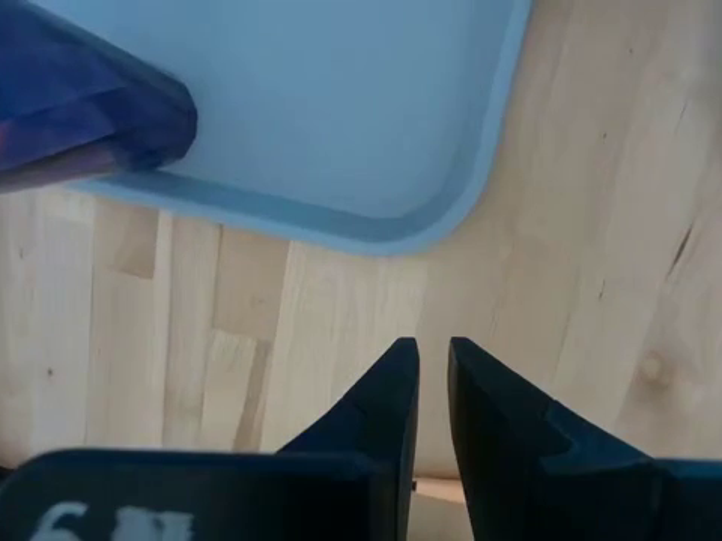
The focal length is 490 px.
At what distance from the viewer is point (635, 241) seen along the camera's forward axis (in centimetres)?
28.1

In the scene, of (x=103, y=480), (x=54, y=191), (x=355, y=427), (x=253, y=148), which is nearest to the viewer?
(x=103, y=480)

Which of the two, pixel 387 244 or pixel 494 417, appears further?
pixel 387 244

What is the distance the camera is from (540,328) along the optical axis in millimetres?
302

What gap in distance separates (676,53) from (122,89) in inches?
11.34

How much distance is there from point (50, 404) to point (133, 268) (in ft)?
0.456

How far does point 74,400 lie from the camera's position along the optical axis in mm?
381

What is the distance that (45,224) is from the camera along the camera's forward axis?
35.7cm

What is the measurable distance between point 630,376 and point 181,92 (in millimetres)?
330

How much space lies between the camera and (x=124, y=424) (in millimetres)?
377

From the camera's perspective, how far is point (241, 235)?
12.98 inches

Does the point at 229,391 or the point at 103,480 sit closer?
the point at 103,480

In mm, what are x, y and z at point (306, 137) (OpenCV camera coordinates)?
(-34, -83, 306)

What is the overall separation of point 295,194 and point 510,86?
0.473ft

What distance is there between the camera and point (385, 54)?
11.32 inches

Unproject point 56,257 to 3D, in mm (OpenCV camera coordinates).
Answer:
(-221, -9, 361)

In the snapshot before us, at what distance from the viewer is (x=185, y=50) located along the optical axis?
310 millimetres

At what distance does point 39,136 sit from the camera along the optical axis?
17.6 cm

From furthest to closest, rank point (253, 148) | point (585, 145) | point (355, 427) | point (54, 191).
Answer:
point (54, 191) → point (253, 148) → point (585, 145) → point (355, 427)

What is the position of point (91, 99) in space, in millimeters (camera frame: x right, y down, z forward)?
(-111, -70, 205)

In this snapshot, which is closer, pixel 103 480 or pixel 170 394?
pixel 103 480

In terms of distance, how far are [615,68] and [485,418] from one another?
10.46 inches

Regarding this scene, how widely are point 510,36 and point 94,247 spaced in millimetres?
307
